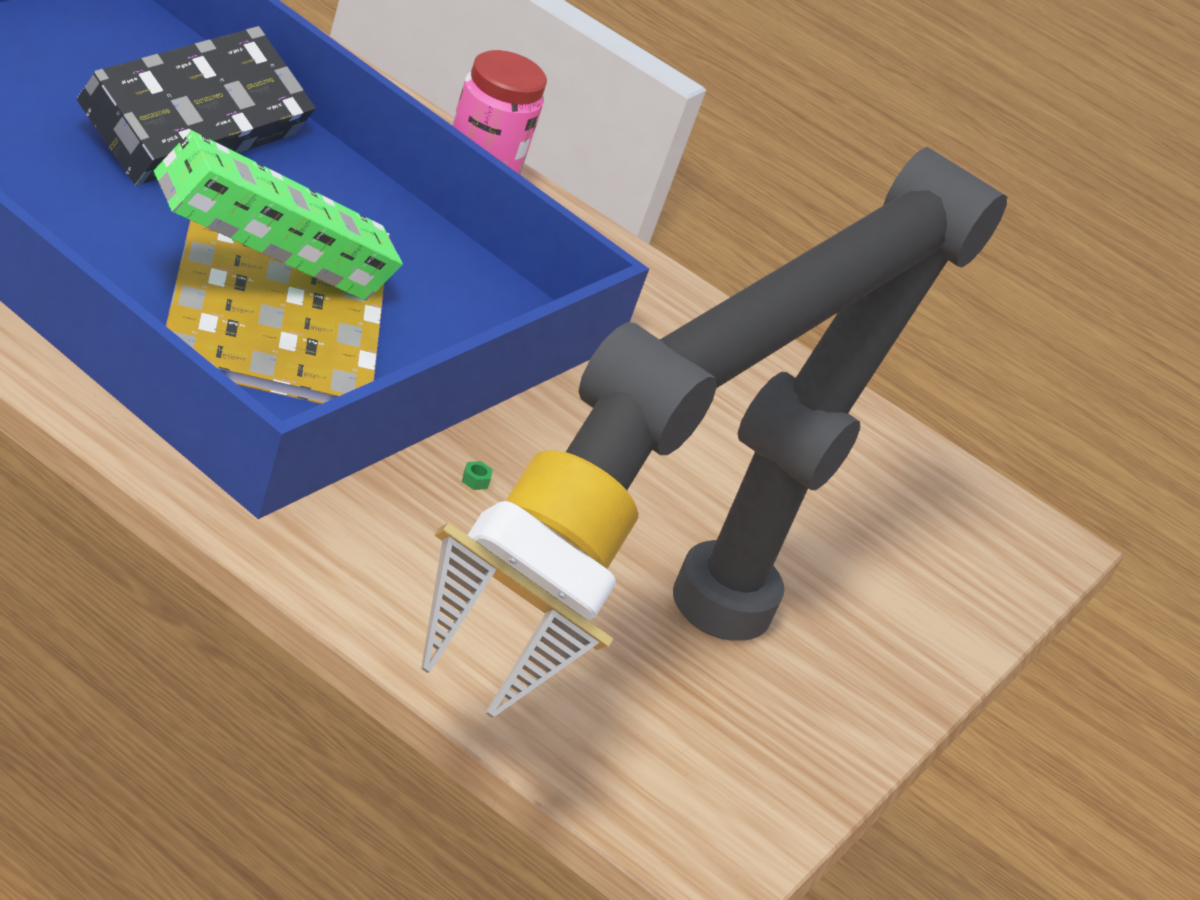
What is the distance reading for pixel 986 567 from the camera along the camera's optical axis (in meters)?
1.793

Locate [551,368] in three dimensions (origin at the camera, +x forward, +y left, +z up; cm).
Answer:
(180.5, 3.7, 6.2)

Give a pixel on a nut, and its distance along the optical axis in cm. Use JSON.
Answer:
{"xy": [477, 475], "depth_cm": 168.0}

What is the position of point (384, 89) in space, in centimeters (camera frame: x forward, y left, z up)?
(193.4, 17.5, 29.3)

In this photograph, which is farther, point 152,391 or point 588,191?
point 588,191

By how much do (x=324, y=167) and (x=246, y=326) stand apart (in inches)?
10.27

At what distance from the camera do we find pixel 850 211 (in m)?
3.852

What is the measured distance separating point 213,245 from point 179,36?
0.322 meters

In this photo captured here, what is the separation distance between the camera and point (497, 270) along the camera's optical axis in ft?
6.245

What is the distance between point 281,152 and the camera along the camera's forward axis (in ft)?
6.378

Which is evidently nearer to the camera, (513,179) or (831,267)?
(831,267)

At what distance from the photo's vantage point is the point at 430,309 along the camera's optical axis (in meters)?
1.834

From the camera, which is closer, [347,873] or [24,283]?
[24,283]

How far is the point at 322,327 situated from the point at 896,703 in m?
0.501

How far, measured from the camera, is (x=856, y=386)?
5.071 feet

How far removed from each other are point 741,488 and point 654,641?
121 mm

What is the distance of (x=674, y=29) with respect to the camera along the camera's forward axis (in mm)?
4169

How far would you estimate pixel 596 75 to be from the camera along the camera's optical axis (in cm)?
340.5

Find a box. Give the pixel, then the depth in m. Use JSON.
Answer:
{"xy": [276, 216], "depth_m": 1.694}
